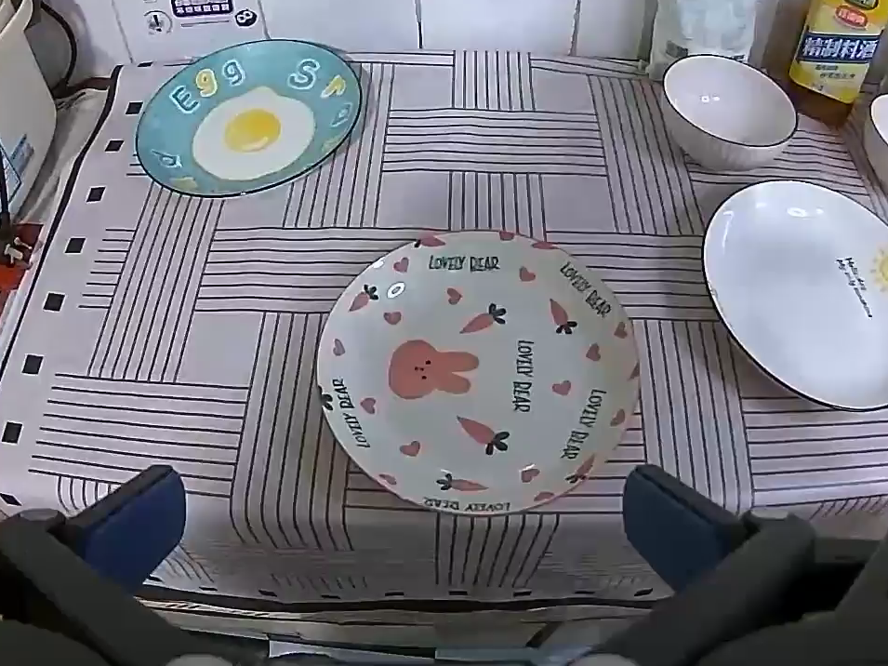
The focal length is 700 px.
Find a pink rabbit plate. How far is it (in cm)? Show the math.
Pixel: (480, 371)
Endpoints: (317, 372), (640, 372)
Apparent size = 640 - 317 = 323 px
Physical size ~ 20.5 cm
Distance from the camera = focal length * physical size / apparent size = 700 * 20.5 / 323 = 44.4 cm
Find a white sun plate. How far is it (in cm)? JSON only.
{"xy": [819, 292], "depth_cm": 47.7}
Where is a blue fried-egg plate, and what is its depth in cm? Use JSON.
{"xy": [250, 115], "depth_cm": 62.2}
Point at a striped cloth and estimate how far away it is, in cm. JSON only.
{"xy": [222, 313], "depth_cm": 50.9}
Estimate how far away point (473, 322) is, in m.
0.484
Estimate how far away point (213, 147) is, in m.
0.604
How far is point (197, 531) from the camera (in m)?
0.448
